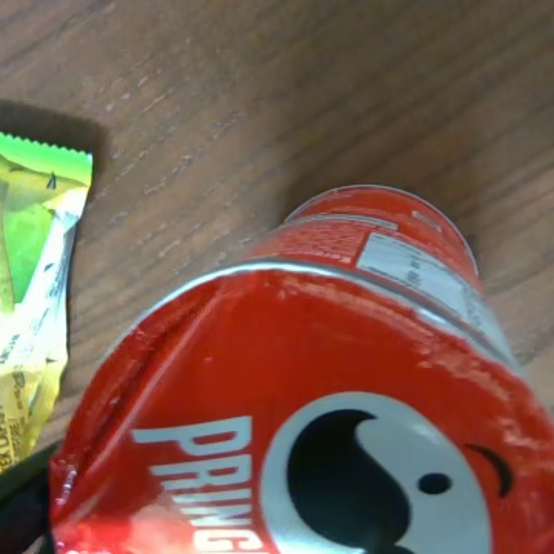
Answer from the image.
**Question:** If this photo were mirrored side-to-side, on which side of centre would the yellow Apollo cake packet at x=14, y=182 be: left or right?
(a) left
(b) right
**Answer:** b

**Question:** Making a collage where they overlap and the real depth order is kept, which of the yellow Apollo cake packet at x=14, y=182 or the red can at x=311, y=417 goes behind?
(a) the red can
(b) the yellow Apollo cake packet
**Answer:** b

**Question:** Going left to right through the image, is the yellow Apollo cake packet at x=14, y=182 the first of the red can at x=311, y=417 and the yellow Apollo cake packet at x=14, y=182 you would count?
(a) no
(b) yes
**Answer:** b

